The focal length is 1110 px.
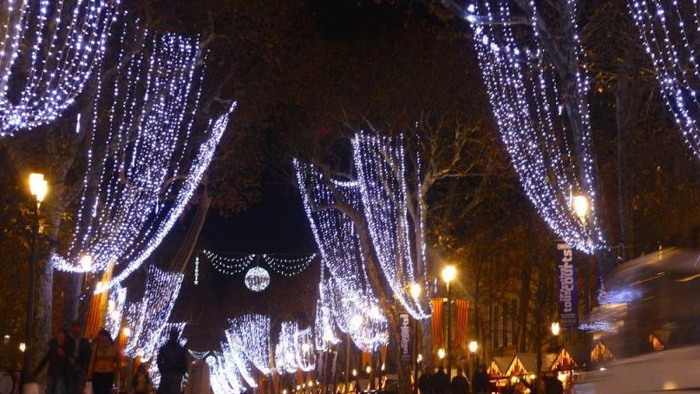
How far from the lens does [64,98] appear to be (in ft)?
104

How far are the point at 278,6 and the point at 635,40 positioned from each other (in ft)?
46.0

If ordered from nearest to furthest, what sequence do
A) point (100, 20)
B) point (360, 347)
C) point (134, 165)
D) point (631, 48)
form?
point (631, 48) → point (100, 20) → point (134, 165) → point (360, 347)

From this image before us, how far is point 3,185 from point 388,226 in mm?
16790

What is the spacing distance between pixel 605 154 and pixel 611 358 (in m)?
31.3

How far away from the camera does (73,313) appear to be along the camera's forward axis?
36681 mm

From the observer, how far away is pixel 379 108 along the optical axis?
41521 millimetres

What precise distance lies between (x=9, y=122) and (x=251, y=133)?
2102cm

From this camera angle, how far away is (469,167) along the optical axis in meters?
42.0

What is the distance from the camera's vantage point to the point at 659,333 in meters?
12.5

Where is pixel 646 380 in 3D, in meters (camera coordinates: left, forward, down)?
(-3.31, 12.32, 2.05)

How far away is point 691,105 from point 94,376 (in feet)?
75.5

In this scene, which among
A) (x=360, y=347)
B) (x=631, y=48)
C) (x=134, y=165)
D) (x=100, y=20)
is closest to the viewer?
(x=631, y=48)

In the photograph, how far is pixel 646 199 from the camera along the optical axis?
141ft

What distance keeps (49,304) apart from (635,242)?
21510 millimetres

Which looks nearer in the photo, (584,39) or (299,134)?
(584,39)

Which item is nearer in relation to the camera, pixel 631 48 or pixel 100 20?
pixel 631 48

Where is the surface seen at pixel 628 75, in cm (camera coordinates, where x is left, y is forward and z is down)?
(-718, 2859, -315)

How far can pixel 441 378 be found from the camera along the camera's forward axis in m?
36.4

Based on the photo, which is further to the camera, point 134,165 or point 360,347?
point 360,347

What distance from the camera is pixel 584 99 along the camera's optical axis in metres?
27.0

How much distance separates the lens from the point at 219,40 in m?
37.4

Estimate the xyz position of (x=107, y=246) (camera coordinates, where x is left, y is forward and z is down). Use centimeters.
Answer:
(786, 3627, 159)
